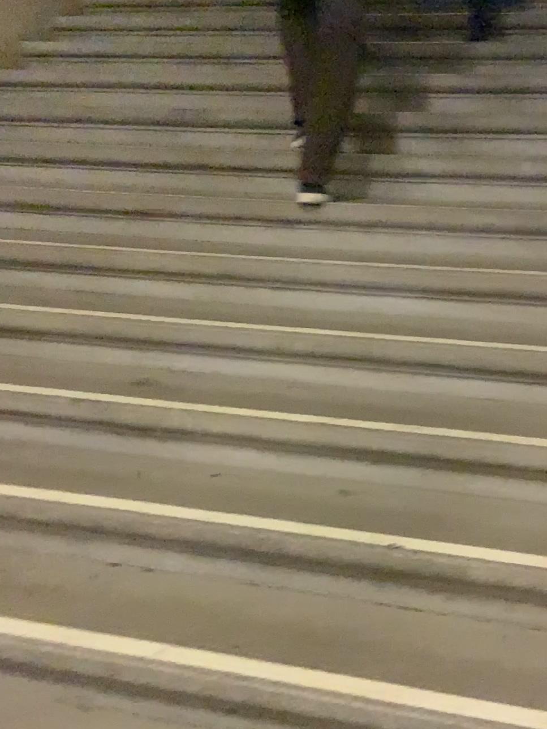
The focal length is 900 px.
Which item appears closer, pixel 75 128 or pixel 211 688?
pixel 211 688

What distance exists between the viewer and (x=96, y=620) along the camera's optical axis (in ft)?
6.39

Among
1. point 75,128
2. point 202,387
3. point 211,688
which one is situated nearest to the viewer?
point 211,688

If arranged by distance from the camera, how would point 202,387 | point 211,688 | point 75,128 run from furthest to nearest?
point 75,128 > point 202,387 > point 211,688

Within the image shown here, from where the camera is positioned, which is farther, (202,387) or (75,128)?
(75,128)

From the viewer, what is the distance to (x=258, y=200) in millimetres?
3316

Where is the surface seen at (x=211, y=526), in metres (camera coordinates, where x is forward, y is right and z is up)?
(2.10, -0.15, -0.38)

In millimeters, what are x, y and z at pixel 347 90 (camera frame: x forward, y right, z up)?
(3164, 258, 961)

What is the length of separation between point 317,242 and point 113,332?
0.73 m

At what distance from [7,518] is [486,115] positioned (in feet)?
8.00

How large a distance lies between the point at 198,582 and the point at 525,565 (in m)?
0.73

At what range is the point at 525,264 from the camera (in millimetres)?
2754

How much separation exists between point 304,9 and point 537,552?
1.93 meters

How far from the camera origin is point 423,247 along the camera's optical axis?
2.87 m

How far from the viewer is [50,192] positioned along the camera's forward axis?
3.57m

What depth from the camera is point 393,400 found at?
2399mm

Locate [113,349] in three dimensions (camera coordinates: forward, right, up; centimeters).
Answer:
(279, -49, 5)

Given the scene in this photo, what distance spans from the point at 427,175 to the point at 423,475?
58.2 inches

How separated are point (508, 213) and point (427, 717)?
1.85 metres

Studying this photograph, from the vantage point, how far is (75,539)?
2.19 meters

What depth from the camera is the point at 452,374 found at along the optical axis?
2.44 m

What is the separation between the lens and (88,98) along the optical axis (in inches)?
166
